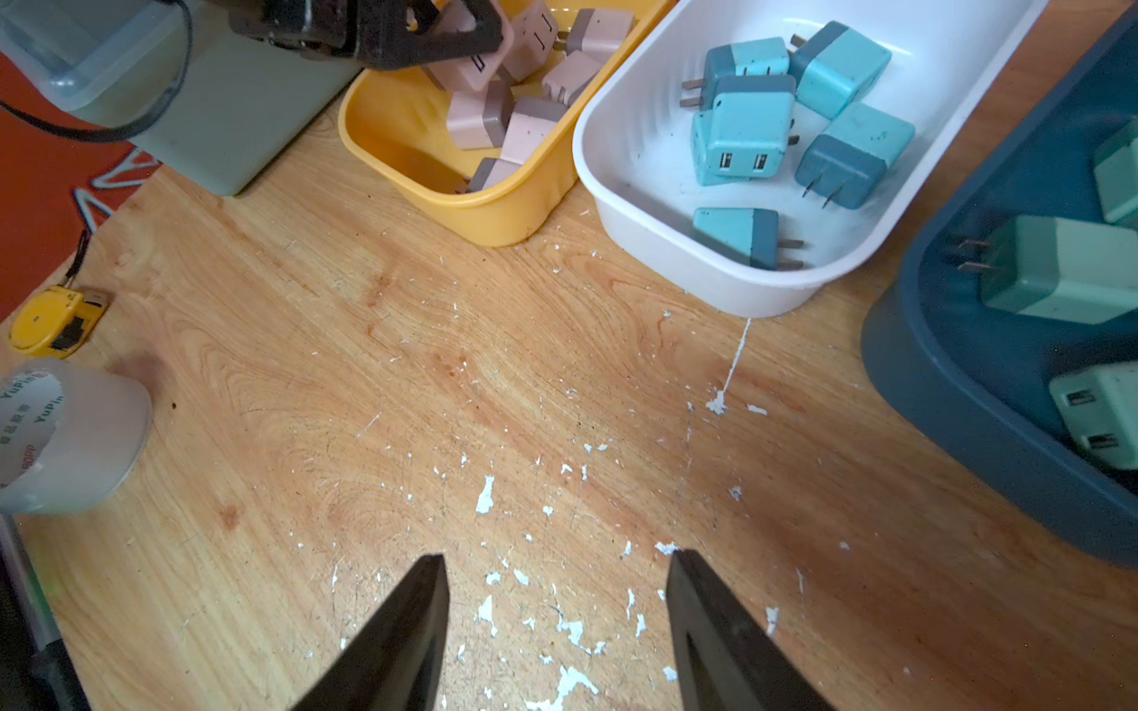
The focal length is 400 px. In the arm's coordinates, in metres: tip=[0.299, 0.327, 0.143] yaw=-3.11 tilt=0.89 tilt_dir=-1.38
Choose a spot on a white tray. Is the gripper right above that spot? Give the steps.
White tray: at (954, 42)
Where the gripper would land: (605, 552)
Gap right in the picture: about 0.232 m
Gap up in the picture: about 0.273 m
Picture right, in the arm's axes = (cos(yaw), sin(yaw)) = (cos(-3.11), sin(-3.11)) = (-1.000, -0.032)
Picture up, in the arm's axes = (-sin(yaw), cos(yaw)) = (0.032, -1.000)
Move = gap right * picture right + gap up * picture up = 0.232 * (-1.000, -0.032) + 0.273 * (0.032, -1.000) = (-0.223, -0.280) m
Target = tip + move = (0.299, 0.327) + (-0.223, -0.280) = (0.076, 0.047) m
Distance to move = sqrt((-0.223)^2 + (-0.280)^2) = 0.358 m
Lined up (within 0.02 m)? 0.358 >= 0.02, so no
